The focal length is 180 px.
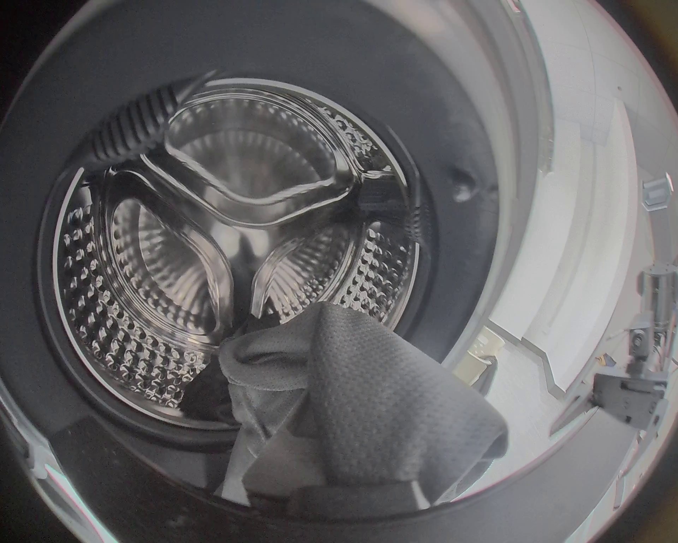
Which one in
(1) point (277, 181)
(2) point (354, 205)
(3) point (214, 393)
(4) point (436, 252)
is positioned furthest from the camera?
(2) point (354, 205)

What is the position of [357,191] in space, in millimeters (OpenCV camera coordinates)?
(40, -168, 368)

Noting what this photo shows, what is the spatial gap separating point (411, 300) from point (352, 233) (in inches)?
9.77

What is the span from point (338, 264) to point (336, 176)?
198mm

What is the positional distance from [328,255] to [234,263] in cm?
20.8

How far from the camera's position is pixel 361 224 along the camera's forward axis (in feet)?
1.330

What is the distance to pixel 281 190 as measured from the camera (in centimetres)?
28.2

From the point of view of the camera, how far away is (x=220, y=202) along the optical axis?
0.234 meters

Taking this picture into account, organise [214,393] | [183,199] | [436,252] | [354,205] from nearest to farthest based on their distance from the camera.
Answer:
[436,252] < [214,393] < [183,199] < [354,205]

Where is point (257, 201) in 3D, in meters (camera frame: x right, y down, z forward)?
(-0.127, -0.110, 0.263)

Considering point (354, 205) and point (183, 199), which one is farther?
point (354, 205)

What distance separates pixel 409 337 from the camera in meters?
0.201

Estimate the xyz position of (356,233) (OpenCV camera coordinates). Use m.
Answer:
(0.041, -0.086, 0.412)

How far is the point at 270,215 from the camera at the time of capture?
0.283 metres

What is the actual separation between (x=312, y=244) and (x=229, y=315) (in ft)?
0.708

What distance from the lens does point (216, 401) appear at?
0.165 meters

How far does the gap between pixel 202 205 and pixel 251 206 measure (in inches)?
2.93

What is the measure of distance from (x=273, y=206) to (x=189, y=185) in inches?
5.30

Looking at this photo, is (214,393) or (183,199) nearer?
(214,393)

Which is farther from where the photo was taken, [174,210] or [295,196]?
[295,196]

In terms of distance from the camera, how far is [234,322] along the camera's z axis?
317mm

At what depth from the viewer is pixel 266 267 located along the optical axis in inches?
12.37

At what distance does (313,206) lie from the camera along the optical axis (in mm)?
330
